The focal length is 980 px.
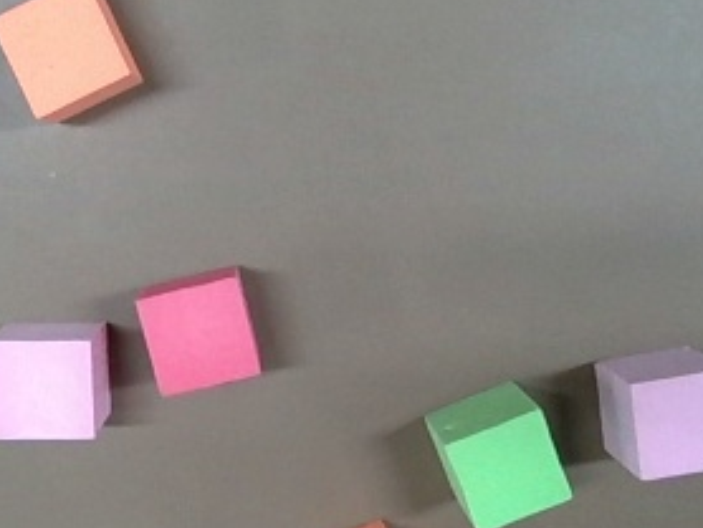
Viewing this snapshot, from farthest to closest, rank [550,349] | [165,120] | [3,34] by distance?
1. [550,349]
2. [165,120]
3. [3,34]

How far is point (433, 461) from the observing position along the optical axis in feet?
2.108

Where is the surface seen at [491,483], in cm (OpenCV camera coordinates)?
(8.1, 12.9, 58.6)

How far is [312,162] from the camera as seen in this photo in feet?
2.002

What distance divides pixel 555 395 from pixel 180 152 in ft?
0.932

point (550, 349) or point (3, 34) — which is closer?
point (3, 34)

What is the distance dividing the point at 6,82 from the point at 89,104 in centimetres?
6.6

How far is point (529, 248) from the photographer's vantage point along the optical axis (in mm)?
631

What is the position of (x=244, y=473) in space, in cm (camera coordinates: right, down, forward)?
(-7.0, 13.6, 63.0)

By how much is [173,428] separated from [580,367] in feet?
0.865

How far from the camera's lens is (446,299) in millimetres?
630

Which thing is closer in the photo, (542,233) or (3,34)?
(3,34)

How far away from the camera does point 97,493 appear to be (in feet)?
2.039

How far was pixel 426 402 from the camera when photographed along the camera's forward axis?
63.7 cm

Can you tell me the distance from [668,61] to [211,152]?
28.7 cm

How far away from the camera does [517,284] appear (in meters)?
0.633

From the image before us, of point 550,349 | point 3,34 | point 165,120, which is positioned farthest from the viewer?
point 550,349

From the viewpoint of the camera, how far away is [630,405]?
0.585 m

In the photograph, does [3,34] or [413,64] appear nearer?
[3,34]

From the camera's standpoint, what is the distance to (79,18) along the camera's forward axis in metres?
0.524

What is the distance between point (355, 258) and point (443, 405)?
0.365ft

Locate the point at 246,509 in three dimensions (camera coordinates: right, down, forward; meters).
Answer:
(-0.069, 0.160, 0.633)

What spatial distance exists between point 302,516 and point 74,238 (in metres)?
0.232
